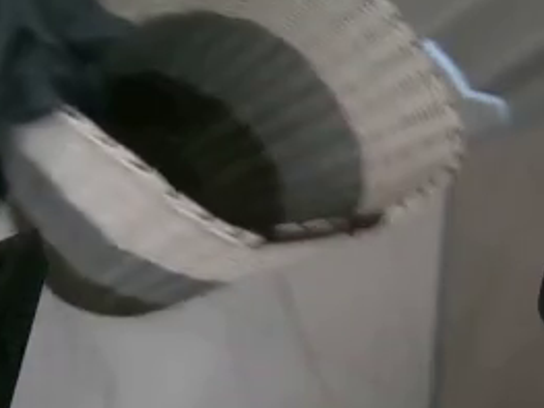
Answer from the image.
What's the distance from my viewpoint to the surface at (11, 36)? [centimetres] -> ~48.1 cm
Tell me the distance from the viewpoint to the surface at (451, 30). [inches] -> ~59.7 in
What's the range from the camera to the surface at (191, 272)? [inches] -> ~26.8 in
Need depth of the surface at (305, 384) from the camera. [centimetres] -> ~111.9 cm
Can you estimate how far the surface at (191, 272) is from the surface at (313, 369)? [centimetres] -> ~53.1 cm
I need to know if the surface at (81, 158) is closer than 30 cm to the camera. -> no
